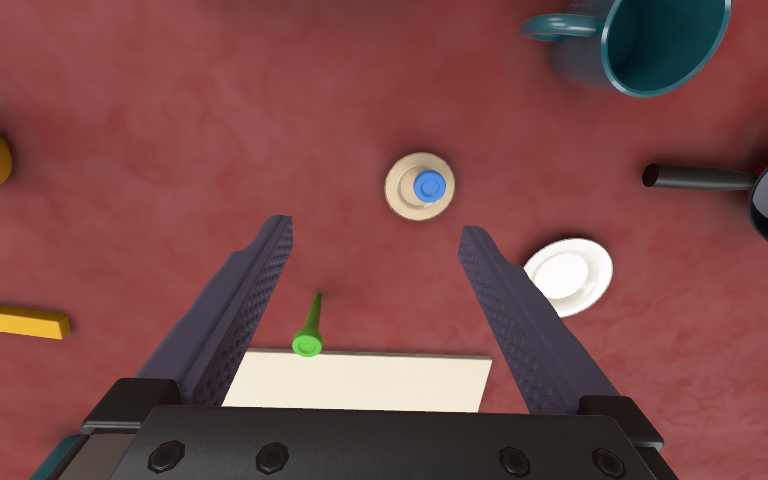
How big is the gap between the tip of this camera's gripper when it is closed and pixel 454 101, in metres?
0.185

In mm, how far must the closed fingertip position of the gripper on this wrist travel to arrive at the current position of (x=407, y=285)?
218

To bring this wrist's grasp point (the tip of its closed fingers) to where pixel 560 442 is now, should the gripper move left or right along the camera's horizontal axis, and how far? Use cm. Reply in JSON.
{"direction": "right", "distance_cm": 3.2}

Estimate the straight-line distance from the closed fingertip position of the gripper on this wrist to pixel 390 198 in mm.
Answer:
161

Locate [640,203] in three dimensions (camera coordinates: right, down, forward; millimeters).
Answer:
(255, -36, 344)

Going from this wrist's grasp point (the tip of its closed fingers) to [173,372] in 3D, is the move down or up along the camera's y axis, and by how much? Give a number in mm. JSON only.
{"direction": "down", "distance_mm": 31}

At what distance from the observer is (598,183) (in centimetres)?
33.3

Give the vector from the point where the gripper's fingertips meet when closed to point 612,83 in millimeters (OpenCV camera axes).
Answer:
(149, -98, 53)

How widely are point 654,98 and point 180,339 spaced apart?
0.386m

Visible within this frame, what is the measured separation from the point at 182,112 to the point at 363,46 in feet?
0.533

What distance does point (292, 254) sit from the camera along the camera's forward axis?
0.357 meters

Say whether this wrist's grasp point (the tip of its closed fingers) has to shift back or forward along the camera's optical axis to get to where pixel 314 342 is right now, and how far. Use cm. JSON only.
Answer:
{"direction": "forward", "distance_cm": 13.8}

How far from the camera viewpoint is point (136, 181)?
0.318 metres

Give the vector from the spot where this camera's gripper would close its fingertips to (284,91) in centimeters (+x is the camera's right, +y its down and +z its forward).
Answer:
(-8.0, -12.2, 12.1)

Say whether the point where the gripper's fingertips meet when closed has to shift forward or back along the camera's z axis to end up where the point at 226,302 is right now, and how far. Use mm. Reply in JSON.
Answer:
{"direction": "back", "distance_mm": 69}

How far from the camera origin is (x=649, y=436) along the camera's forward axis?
0.227 feet

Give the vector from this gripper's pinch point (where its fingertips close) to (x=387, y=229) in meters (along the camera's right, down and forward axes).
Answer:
(0.007, -0.009, 0.180)

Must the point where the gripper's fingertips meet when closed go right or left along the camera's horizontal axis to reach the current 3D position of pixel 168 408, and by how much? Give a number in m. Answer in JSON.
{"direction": "left", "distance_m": 0.033}

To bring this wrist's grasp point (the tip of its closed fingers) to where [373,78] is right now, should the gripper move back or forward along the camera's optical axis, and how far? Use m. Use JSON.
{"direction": "forward", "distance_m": 0.118}

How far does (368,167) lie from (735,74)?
0.322 meters
